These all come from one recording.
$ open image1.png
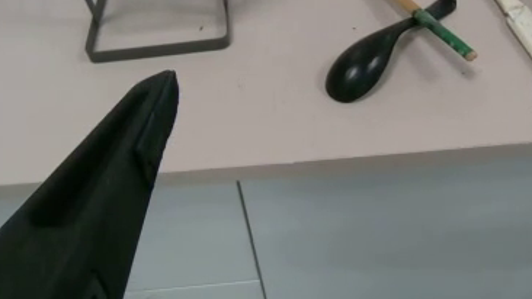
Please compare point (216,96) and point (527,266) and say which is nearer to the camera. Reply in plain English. That would be point (216,96).
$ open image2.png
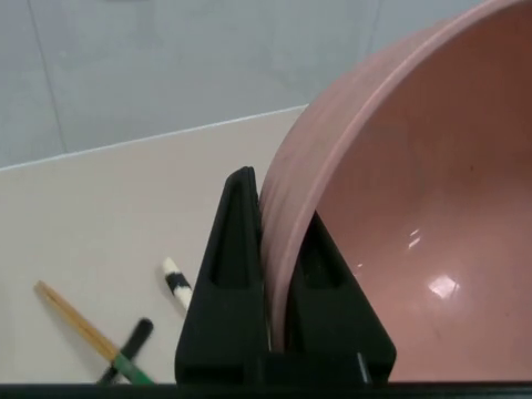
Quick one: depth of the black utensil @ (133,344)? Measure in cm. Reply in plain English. It's roughly 36.6 cm from the lens.
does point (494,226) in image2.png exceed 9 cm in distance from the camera yes
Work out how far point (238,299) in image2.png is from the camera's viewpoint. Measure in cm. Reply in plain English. About 7.3 cm from the camera.
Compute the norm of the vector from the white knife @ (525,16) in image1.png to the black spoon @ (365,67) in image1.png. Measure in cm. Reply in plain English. Estimated: 16.7 cm.
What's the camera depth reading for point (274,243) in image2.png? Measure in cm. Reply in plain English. I'd estimate 8.2 cm.
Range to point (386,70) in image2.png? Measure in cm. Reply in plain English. Point (386,70) in image2.png sits about 7.9 cm away.
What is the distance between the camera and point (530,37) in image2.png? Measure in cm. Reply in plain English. That's 11.3 cm.
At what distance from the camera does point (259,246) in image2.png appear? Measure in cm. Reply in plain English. 8.9 cm, roughly.
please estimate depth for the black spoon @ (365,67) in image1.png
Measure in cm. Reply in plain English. Its depth is about 33.9 cm.
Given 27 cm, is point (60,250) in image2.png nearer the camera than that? no
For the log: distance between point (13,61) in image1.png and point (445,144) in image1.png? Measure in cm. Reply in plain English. ~35.1 cm
